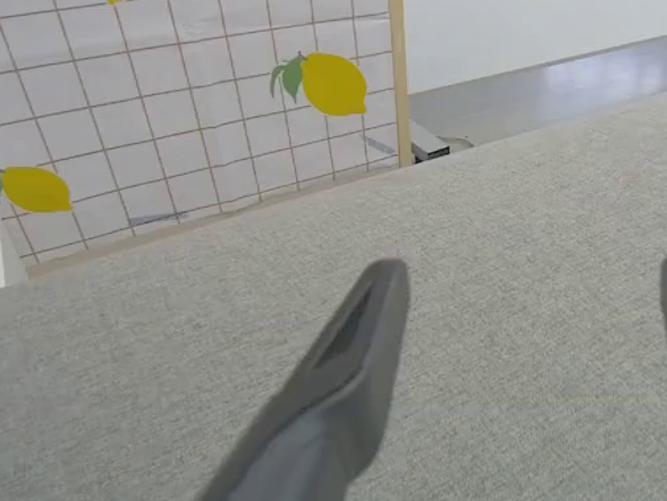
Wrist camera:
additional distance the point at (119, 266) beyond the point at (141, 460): 9.5 cm.
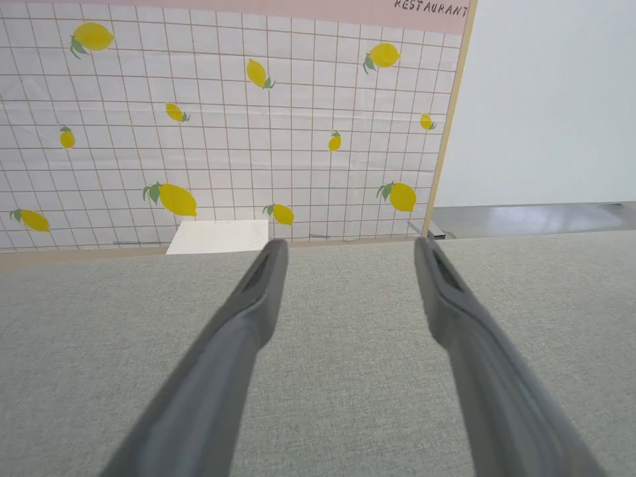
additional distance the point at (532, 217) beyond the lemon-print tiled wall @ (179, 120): 53.5 cm.
